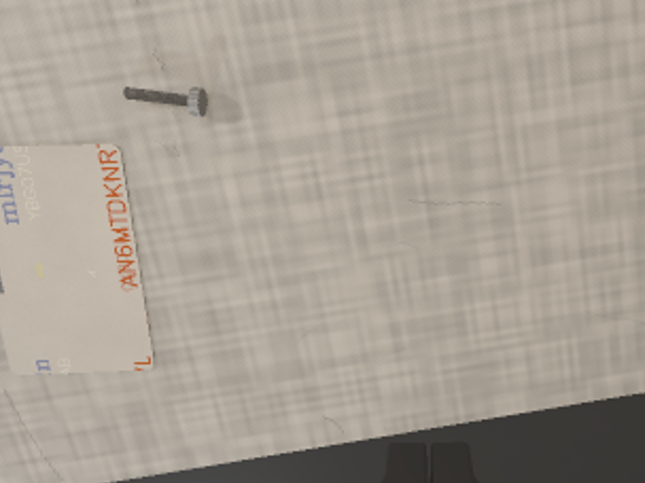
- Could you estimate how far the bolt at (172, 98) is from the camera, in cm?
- 19.6cm
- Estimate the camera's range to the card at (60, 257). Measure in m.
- 0.221m
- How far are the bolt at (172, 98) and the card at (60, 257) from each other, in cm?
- 7.4cm
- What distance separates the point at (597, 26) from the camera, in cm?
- 17.5cm
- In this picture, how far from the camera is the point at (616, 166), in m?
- 0.183m
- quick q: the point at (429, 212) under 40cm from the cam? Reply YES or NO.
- YES
